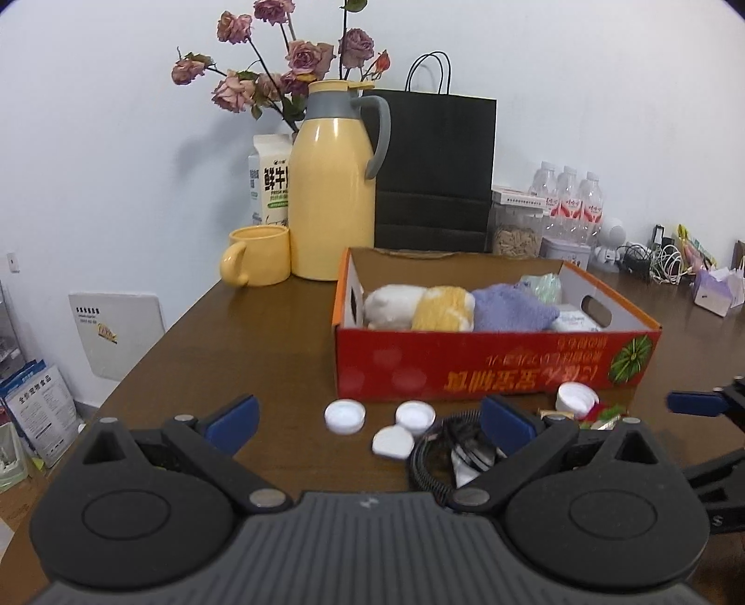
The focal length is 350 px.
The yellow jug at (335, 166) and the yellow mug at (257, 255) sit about 16.9 centimeters from each other.
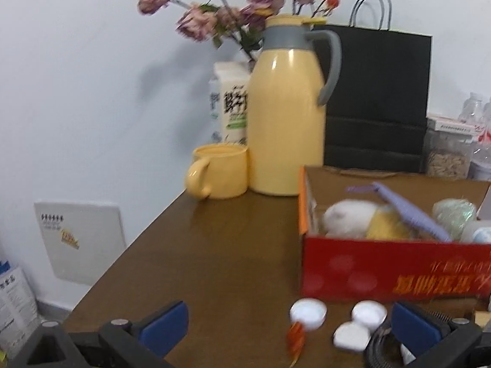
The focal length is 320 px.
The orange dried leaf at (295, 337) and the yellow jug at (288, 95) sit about 37.7 centimeters from each other.
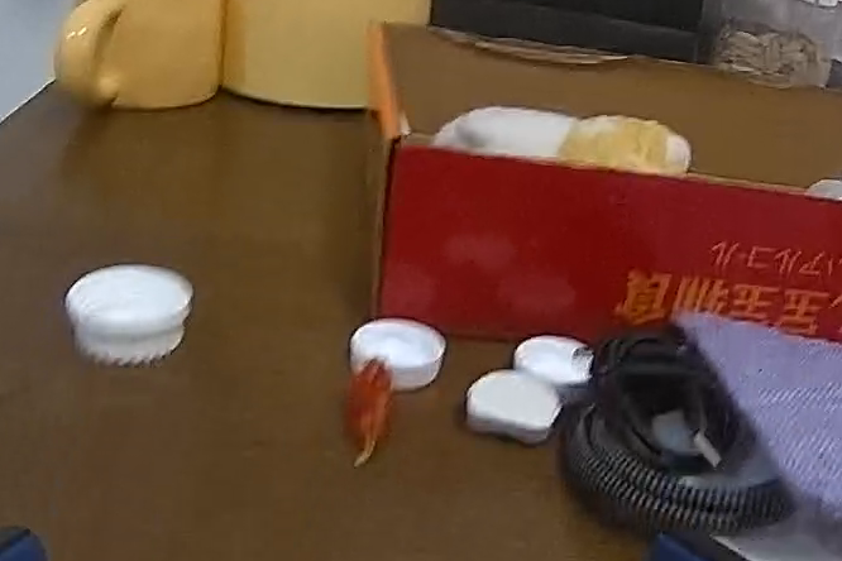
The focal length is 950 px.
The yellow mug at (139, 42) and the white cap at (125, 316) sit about 29.1 centimeters from each other.
